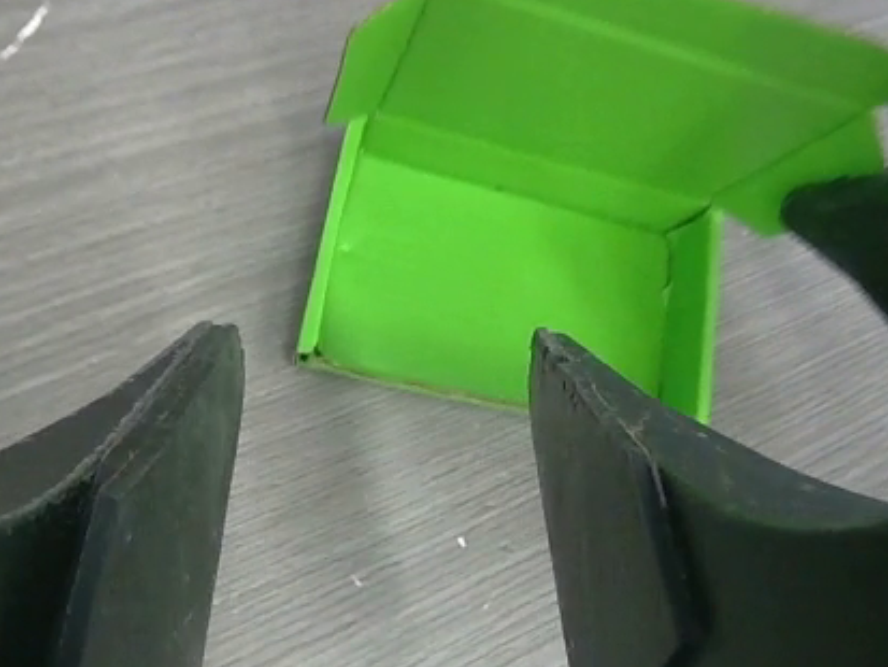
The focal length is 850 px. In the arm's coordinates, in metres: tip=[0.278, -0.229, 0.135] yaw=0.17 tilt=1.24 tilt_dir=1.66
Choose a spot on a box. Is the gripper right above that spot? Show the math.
Box: pixel (562, 112)
Where the gripper would land: (296, 438)
Offset right in the picture ≈ 0.064 m
Offset up in the picture ≈ 0.085 m
Picture right, in the arm's axes = (cos(yaw), sin(yaw)) = (cos(0.17), sin(0.17)) = (0.986, 0.169)
Picture up, in the arm's axes = (-sin(yaw), cos(yaw)) = (-0.169, 0.986)
Move = offset right × picture right + offset up × picture up = 0.064 × (0.986, 0.169) + 0.085 × (-0.169, 0.986) = (0.049, 0.095) m
Goal = tip + move = (0.278, -0.229) + (0.049, 0.095) = (0.327, -0.134) m
Length of the move = √(0.049² + 0.095²) = 0.107 m
Lined up (within 0.02 m)? 0.107 ≥ 0.02, so no
